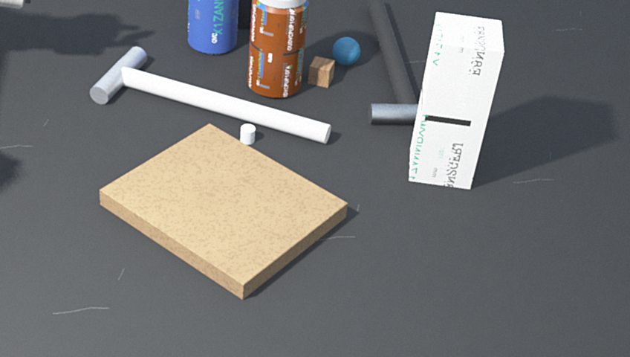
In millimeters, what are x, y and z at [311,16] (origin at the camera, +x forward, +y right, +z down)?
(1508, -5, -250)

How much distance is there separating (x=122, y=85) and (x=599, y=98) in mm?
673

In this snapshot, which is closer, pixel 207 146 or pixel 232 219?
pixel 232 219

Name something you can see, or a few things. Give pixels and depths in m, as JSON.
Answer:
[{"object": "hammer", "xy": [395, 74], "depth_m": 1.360}, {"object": "ball", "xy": [346, 50], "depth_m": 1.381}]

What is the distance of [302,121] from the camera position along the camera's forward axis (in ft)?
4.10

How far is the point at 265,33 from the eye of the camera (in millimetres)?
1260

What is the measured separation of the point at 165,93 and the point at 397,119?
1.010 feet

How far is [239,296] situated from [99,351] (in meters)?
0.16

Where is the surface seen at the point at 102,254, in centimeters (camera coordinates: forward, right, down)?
(106.5, -23.2, 8.3)

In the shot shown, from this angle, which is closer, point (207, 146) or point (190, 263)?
point (190, 263)

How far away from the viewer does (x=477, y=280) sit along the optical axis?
1.09 meters

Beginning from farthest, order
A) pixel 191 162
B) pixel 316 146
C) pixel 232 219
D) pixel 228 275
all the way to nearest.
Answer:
pixel 316 146, pixel 191 162, pixel 232 219, pixel 228 275

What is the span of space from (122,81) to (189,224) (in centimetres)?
30.7

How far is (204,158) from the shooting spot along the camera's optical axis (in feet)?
3.85

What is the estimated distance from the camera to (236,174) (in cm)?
115.6

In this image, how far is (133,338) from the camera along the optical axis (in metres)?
0.98

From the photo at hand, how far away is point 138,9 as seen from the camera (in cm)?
147.7

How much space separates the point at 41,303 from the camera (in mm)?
1003
